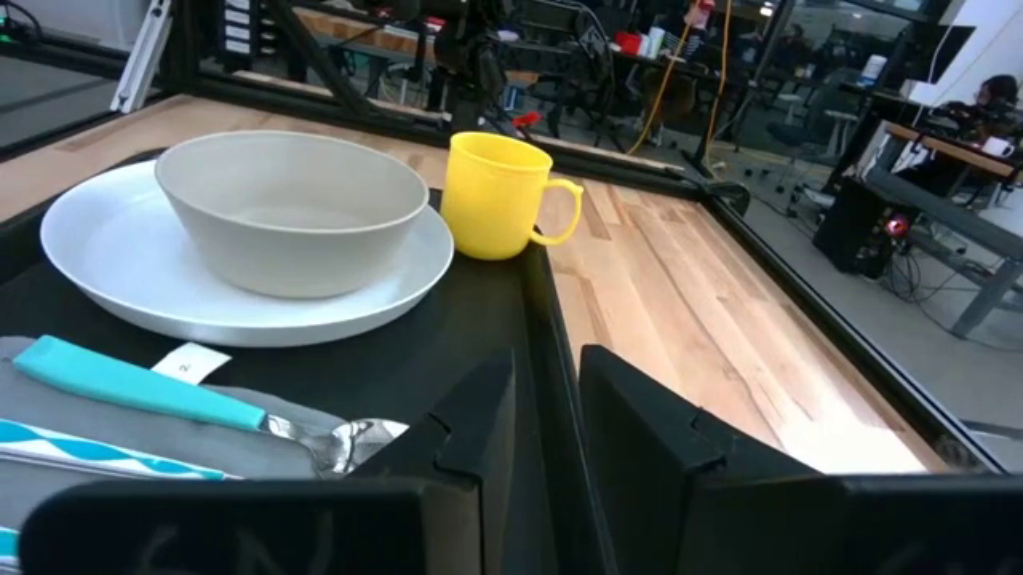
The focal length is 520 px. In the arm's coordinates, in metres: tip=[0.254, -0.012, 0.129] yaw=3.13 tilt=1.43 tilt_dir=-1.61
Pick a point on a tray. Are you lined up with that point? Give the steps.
Tray: pixel (368, 376)
Going straight down, the gripper lands: below the image
Offset right in the image ≈ -0.068 m
Offset up in the image ≈ 0.152 m
Image right, in the arm's axes = (cos(yaw), sin(yaw)) = (cos(3.13), sin(3.13)) = (-1.000, 0.012)
Image up, in the arm's axes = (-sin(yaw), cos(yaw)) = (-0.012, -1.000)
Move = offset right · image right + offset up · image up = -0.068 · (-1.000, 0.012) + 0.152 · (-0.012, -1.000) = (0.066, -0.153) m
Target = tip + move = (0.254, -0.012) + (0.066, -0.153) = (0.320, -0.165) m
Distance to move = √(0.066² + (-0.153)²) = 0.167 m
Lined up (within 0.02 m)? 0.167 ≥ 0.02, so no
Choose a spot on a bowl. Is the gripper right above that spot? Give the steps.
Bowl: pixel (288, 208)
Going straight down, the gripper lands: below the image
Offset right in the image ≈ -0.175 m
Offset up in the image ≈ 0.318 m
Image right, in the arm's axes = (cos(yaw), sin(yaw)) = (cos(3.13), sin(3.13)) = (-1.000, 0.012)
Image up, in the arm's axes = (-sin(yaw), cos(yaw)) = (-0.012, -1.000)
Move = offset right · image right + offset up · image up = -0.175 · (-1.000, 0.012) + 0.318 · (-0.012, -1.000) = (0.171, -0.320) m
Target = tip + move = (0.254, -0.012) + (0.171, -0.320) = (0.425, -0.332) m
Distance to move = √(0.171² + (-0.320)²) = 0.363 m
Lined up (within 0.02 m)? 0.363 ≥ 0.02, so no
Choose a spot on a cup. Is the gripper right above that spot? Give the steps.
Cup: pixel (499, 195)
Going straight down, the gripper lands: below the image
Offset right in the image ≈ -0.006 m
Offset up in the image ≈ 0.316 m
Image right, in the arm's axes = (cos(yaw), sin(yaw)) = (cos(3.13), sin(3.13)) = (-1.000, 0.012)
Image up, in the arm's axes = (-sin(yaw), cos(yaw)) = (-0.012, -1.000)
Move = offset right · image right + offset up · image up = -0.006 · (-1.000, 0.012) + 0.316 · (-0.012, -1.000) = (0.002, -0.316) m
Target = tip + move = (0.254, -0.012) + (0.002, -0.316) = (0.256, -0.328) m
Distance to move = √(0.002² + (-0.316)²) = 0.316 m
Lined up (within 0.02 m)? 0.316 ≥ 0.02, so no
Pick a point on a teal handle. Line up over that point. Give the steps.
Teal handle: pixel (138, 392)
Going straight down, the gripper lands: below the image
Offset right in the image ≈ -0.163 m
Offset up in the image ≈ 0.098 m
Image right, in the arm's axes = (cos(yaw), sin(yaw)) = (cos(3.13), sin(3.13)) = (-1.000, 0.012)
Image up, in the arm's axes = (-sin(yaw), cos(yaw)) = (-0.012, -1.000)
Move = offset right · image right + offset up · image up = -0.163 · (-1.000, 0.012) + 0.098 · (-0.012, -1.000) = (0.162, -0.100) m
Target = tip + move = (0.254, -0.012) + (0.162, -0.100) = (0.416, -0.112) m
Distance to move = √(0.162² + (-0.100)²) = 0.190 m
Already lined up (within 0.02 m)? 0.190 ≥ 0.02, so no
